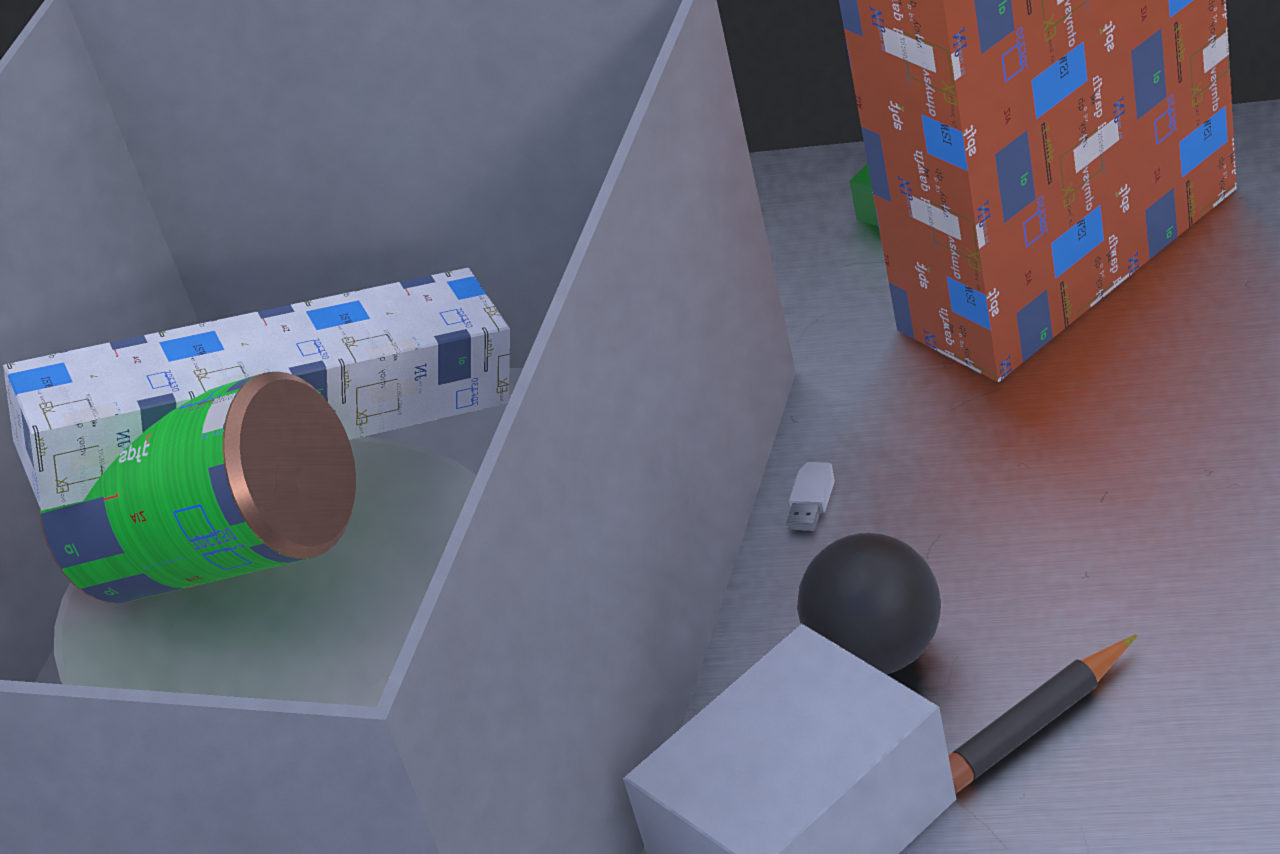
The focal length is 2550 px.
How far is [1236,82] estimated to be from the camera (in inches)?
64.60

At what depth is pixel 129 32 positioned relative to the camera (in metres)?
1.124

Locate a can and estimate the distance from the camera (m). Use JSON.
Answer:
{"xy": [211, 494], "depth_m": 0.963}

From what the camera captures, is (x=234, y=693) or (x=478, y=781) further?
(x=234, y=693)

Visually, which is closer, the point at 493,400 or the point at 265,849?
the point at 265,849

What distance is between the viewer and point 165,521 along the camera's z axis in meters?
0.978

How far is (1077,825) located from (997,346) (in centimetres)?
25.4

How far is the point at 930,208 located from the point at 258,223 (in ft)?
1.033

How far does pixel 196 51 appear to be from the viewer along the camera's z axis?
1121 millimetres

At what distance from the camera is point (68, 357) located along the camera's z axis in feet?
3.304

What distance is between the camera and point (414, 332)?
40.59 inches

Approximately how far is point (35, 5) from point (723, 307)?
811 millimetres

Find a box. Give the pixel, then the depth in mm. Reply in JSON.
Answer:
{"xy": [321, 343], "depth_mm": 1022}

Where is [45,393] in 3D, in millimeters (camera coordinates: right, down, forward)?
(-230, -13, 988)

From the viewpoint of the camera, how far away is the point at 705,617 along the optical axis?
1047mm

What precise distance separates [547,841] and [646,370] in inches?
7.42

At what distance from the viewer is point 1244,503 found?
41.35 inches

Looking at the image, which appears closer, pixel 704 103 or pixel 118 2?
pixel 704 103

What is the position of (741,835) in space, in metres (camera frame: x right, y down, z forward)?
(0.036, 0.145, 0.904)
